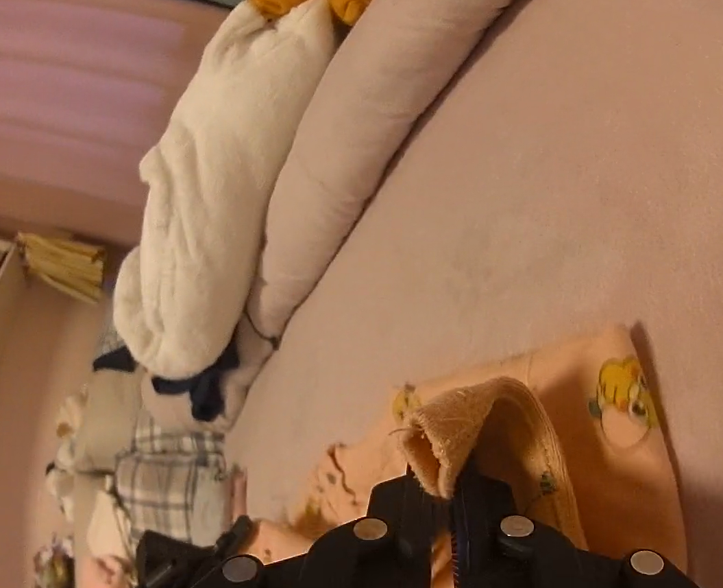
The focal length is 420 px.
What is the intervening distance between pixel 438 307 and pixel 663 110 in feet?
0.384

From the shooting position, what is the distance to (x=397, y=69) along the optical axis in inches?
9.17

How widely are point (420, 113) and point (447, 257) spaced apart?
13.1cm

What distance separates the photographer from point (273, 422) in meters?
0.431

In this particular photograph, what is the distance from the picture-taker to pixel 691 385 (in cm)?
6.5

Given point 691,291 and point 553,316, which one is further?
point 553,316

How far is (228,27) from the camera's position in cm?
34.8

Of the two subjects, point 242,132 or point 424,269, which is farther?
point 242,132

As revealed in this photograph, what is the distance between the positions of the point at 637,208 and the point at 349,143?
0.730ft

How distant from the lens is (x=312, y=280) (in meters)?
0.399

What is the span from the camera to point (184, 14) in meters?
0.702

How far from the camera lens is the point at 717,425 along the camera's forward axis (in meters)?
0.057

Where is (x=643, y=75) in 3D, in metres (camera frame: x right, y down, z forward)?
(0.083, -0.072, 0.097)

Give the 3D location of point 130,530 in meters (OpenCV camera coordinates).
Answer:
(-0.487, 0.446, 0.655)

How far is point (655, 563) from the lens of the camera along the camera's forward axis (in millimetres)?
51

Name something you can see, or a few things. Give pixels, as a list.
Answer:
- ribbed hem [462, 423]

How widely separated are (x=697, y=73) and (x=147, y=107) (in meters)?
1.051

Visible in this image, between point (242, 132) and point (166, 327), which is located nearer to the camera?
point (242, 132)
